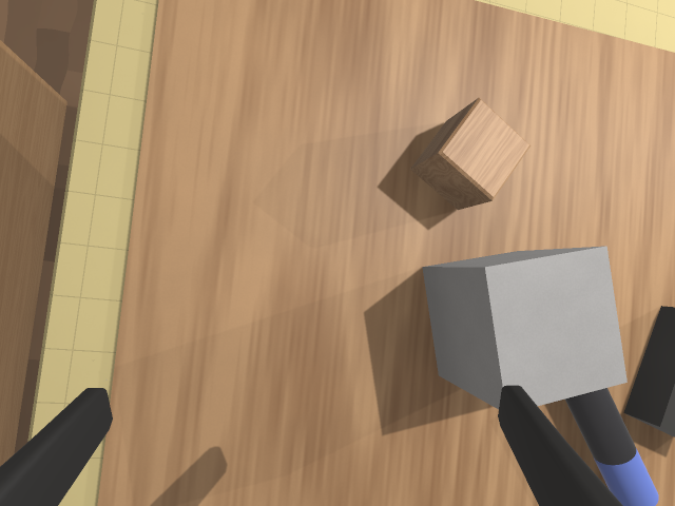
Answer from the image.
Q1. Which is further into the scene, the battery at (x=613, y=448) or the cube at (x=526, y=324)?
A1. the battery

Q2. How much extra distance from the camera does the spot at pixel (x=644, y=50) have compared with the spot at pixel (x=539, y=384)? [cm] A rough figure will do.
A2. ~9 cm

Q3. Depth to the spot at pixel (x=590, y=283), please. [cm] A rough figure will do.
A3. ~16 cm

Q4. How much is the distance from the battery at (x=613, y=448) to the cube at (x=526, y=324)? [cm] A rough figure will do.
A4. ~11 cm

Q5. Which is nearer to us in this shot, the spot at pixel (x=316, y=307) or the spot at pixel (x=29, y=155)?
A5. the spot at pixel (x=316, y=307)

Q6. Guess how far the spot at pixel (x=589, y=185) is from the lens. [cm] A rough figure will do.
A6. ~23 cm

